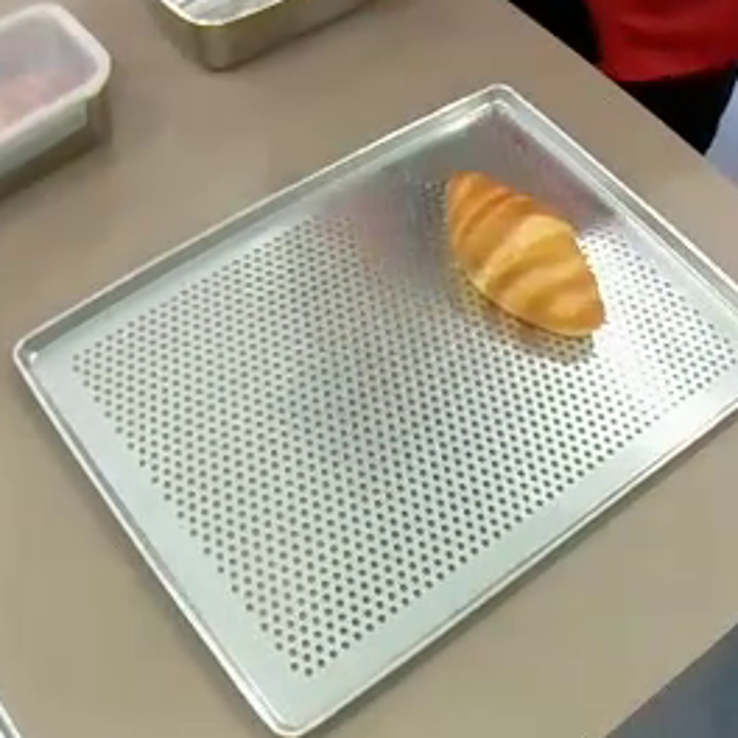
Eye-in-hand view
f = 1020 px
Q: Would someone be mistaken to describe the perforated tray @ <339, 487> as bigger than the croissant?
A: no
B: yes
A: A: no
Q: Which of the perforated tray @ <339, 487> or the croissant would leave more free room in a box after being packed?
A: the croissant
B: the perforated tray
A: A: the croissant
